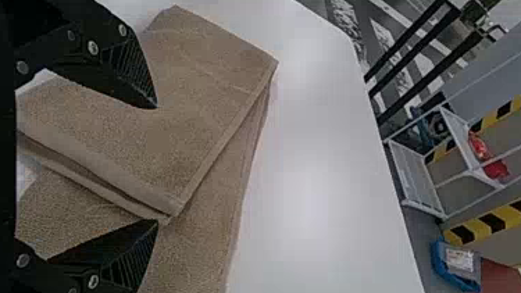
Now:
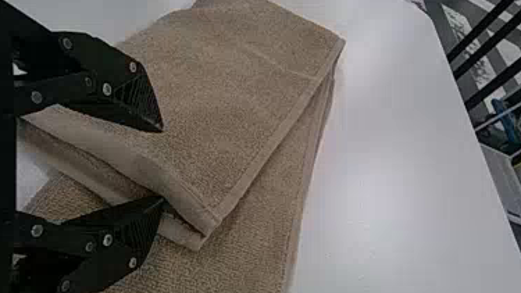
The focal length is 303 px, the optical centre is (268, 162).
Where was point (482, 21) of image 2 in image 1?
[402, 36]
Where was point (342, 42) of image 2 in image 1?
[276, 62]
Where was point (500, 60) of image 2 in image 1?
[417, 71]
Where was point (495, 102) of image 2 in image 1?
[412, 108]
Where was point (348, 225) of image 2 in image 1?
[278, 209]
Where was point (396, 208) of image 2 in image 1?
[316, 197]
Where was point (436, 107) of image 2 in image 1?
[352, 116]
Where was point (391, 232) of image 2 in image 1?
[311, 214]
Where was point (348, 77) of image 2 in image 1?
[281, 90]
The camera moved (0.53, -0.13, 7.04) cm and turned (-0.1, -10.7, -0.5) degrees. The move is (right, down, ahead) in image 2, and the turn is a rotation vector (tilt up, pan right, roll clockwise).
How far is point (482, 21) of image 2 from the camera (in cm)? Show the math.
In image 1: (402, 36)
Lens distortion: small
Without the rotation = (402, 36) rotated by (0.1, 10.7, 0.5) degrees = (478, 23)
Parallax in x = 478 - 482 = -4 px, too small to triangulate
Depth ~ 169.5 cm
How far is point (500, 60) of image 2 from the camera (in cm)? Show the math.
In image 1: (417, 71)
Lens distortion: small
Without the rotation = (417, 71) rotated by (0.1, 10.7, 0.5) degrees = (496, 61)
Parallax in x = 496 - 500 = -4 px, too small to triangulate
Depth ~ 327.6 cm
